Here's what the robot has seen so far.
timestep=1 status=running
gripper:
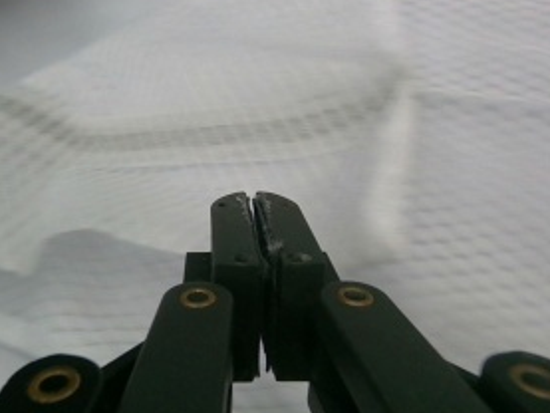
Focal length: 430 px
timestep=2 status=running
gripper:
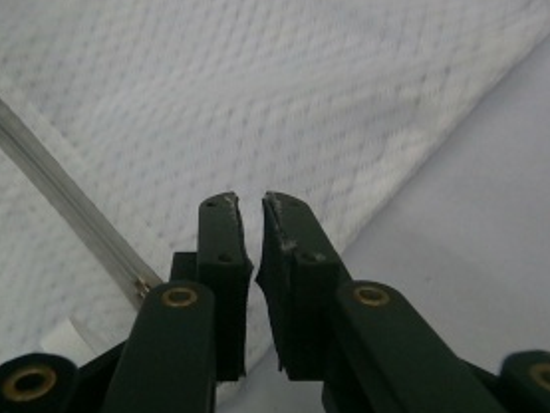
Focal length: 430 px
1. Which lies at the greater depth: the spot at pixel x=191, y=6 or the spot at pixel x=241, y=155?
The spot at pixel x=191, y=6.
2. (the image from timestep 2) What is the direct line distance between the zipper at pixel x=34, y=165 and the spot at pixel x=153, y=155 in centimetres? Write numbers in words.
Five centimetres.
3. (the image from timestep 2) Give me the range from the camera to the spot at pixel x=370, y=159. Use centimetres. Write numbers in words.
Fourteen centimetres.
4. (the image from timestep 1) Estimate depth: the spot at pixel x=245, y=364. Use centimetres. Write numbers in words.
Eight centimetres.
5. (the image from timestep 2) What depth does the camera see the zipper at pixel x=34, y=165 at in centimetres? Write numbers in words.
Sixteen centimetres.
